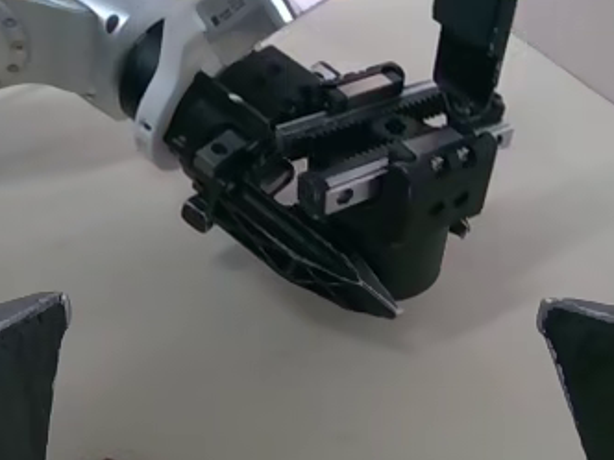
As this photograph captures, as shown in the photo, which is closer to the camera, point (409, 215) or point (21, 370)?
point (21, 370)

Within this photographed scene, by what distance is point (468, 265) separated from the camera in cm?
28.8

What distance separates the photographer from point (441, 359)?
25.5cm

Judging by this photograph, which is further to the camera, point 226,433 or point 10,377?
point 226,433

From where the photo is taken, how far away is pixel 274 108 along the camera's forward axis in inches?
9.63

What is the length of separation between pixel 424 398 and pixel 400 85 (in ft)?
0.344

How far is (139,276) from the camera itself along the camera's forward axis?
10.90 inches

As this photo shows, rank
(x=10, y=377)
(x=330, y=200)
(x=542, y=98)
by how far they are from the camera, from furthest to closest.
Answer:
(x=542, y=98) > (x=330, y=200) > (x=10, y=377)

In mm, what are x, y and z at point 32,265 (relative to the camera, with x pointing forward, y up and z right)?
(279, -14, -109)

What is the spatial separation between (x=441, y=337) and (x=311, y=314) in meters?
0.047

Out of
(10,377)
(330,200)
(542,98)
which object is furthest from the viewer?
(542,98)

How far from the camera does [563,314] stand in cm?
10.1

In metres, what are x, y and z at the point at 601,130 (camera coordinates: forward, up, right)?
(0.359, 0.049, 0.143)

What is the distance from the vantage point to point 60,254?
28.3 cm

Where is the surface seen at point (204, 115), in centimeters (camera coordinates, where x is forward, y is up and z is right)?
(24.7, 3.9, -3.6)

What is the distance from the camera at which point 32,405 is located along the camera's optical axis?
0.288 feet

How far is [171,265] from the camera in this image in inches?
11.07

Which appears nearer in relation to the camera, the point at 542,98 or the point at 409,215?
the point at 409,215

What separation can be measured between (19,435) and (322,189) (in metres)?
0.154

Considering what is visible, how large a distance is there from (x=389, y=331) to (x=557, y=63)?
0.221m

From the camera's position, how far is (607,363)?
0.091 metres

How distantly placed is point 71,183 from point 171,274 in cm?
7.3

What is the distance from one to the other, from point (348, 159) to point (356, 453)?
3.67 inches
